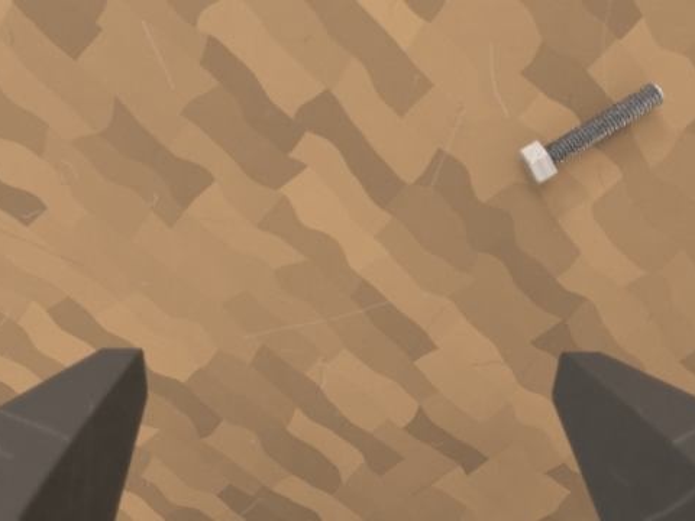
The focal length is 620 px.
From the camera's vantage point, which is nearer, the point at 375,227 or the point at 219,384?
the point at 375,227

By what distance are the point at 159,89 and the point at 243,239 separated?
0.195ft

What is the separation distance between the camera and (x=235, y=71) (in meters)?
0.200

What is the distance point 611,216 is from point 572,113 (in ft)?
0.137

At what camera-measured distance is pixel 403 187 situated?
21.9cm

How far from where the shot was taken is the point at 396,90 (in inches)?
8.08

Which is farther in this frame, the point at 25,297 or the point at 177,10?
the point at 25,297

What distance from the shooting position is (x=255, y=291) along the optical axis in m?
0.234

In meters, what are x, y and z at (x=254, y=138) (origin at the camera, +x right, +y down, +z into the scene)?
(-0.032, -0.042, 0.210)

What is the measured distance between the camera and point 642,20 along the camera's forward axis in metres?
0.200

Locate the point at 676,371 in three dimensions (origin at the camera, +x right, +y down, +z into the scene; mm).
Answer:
(132, 45, 256)

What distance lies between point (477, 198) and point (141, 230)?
121 mm

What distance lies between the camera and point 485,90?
0.678 feet

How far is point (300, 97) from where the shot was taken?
0.205 meters

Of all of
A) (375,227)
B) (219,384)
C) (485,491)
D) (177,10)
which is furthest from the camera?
(485,491)

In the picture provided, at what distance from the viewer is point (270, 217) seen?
0.222 metres

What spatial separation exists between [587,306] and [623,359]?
0.100ft
